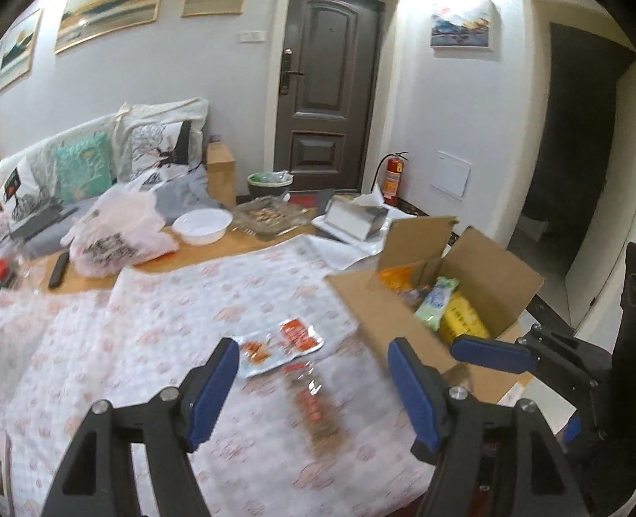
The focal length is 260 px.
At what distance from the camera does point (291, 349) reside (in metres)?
0.336

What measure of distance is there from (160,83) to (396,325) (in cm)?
183.8

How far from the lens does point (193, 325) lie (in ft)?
1.158

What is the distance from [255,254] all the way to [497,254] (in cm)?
44.6

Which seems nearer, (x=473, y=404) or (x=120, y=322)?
(x=473, y=404)

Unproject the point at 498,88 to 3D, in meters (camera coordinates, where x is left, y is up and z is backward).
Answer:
(-1.130, 1.084, -1.081)

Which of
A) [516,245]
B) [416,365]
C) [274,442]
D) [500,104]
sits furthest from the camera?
[516,245]

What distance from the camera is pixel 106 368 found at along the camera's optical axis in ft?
0.815

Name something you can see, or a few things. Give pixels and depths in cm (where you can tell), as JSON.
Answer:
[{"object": "plastic bag", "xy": [119, 236], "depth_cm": 36.9}, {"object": "white bowl", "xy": [203, 226], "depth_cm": 57.1}, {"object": "glass tray", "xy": [272, 216]}, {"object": "open cardboard box", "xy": [498, 274], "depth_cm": 30.4}, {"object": "remote", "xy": [58, 271]}, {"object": "green-white packet", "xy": [437, 302], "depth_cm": 28.9}]

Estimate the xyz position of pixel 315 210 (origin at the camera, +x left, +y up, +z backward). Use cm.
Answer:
(0.5, 12.3, -66.8)

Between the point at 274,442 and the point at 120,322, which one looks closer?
the point at 274,442

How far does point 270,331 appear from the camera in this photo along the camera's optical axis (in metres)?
0.365

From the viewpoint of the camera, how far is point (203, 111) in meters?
1.303

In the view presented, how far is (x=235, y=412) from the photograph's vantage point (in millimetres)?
252

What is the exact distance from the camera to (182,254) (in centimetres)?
50.9

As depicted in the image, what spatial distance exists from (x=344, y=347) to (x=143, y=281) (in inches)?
14.80

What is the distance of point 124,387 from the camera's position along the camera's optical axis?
24.0 centimetres

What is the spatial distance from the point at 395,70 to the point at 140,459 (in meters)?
2.512
